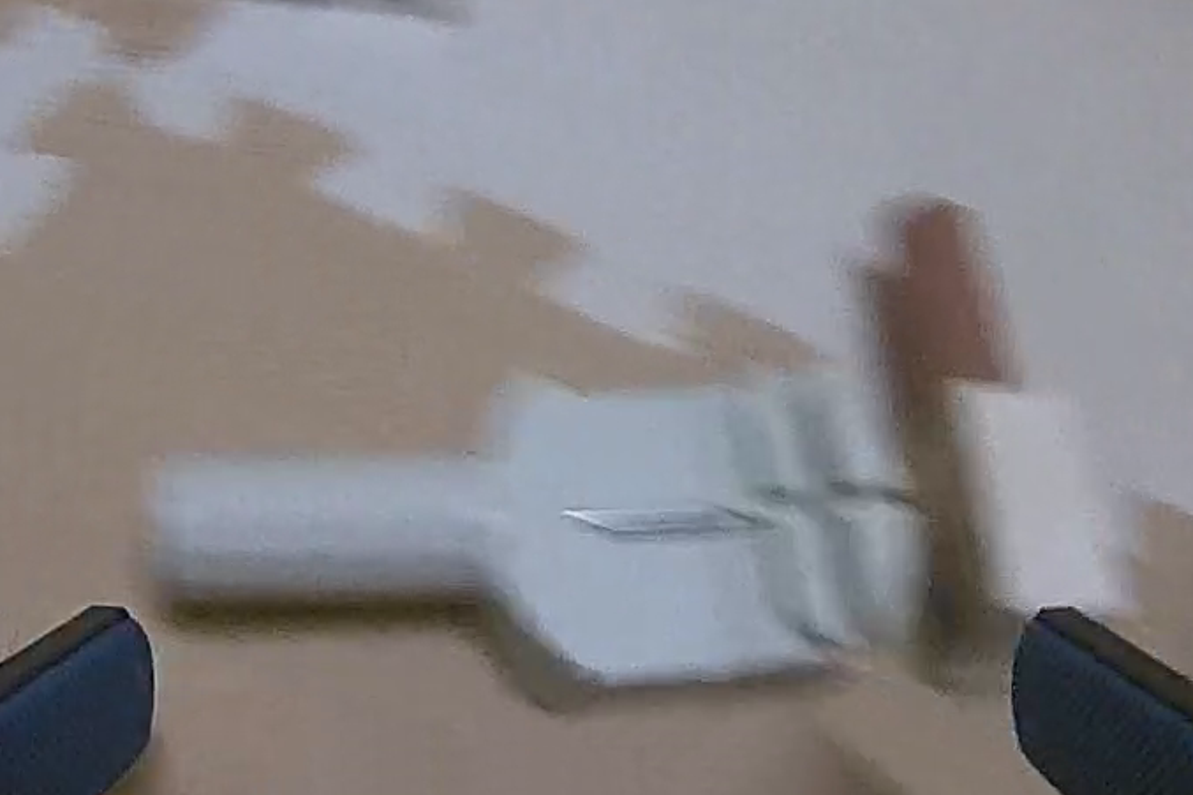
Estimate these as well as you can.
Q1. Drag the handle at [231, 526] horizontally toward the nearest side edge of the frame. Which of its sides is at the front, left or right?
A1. Left

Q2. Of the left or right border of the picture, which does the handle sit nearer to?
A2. Left

